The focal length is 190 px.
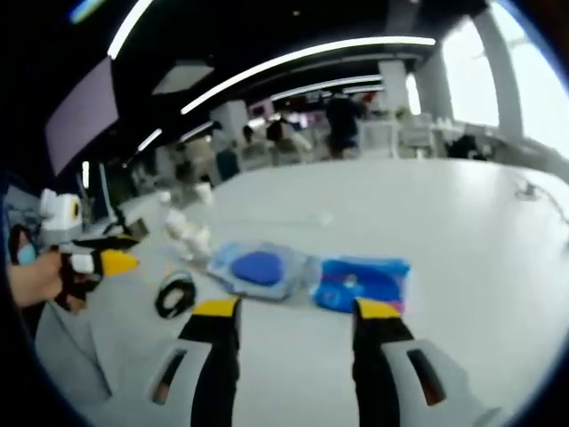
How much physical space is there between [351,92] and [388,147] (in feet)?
12.511

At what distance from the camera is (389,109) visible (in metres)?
4.242

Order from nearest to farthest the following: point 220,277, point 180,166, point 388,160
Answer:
point 220,277 → point 388,160 → point 180,166

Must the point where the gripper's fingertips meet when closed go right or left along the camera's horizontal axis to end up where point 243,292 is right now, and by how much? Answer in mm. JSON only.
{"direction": "left", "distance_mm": 95}

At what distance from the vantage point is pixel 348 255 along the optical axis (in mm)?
327

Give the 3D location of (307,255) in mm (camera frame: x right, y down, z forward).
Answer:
(25, 70, 335)

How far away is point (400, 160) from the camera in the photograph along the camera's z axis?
2.531 ft

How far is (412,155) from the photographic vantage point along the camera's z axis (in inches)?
98.01

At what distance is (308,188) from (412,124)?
2.729 metres

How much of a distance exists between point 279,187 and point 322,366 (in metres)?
0.671

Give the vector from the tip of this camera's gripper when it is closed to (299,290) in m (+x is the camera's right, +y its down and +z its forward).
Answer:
(-0.003, 0.051, 0.131)

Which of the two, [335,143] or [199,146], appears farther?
[199,146]

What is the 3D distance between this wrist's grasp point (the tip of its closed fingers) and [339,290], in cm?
14.6

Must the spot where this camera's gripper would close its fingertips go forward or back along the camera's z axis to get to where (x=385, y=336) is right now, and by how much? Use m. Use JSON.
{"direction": "back", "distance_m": 0.067}

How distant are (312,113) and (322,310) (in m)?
3.454

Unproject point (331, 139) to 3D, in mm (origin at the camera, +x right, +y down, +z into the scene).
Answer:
(542, -1111, 2504)

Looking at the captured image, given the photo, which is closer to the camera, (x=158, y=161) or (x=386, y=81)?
(x=386, y=81)

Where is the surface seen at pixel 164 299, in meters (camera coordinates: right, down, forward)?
(-0.271, 0.174, 0.304)

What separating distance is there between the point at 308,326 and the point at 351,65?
19.669 feet

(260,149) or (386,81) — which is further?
(386,81)

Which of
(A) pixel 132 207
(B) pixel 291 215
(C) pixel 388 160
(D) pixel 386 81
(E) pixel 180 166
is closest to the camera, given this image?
(B) pixel 291 215

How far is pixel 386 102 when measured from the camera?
13.722 ft

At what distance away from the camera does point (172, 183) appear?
15.904 feet

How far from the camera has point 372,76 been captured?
392.1 centimetres

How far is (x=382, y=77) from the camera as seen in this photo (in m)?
3.812

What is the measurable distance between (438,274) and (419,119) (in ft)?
9.904

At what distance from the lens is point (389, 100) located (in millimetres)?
4085
